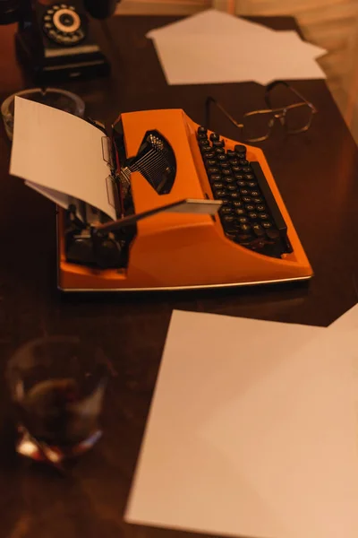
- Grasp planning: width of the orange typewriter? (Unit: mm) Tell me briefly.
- Close to 265 millimetres.
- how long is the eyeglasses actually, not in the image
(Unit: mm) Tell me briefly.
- Somewhere around 168 millimetres.
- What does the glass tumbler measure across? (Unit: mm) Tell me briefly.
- Approximately 92 millimetres.
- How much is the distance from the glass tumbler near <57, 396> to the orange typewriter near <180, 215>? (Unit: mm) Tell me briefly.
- Close to 244 millimetres.
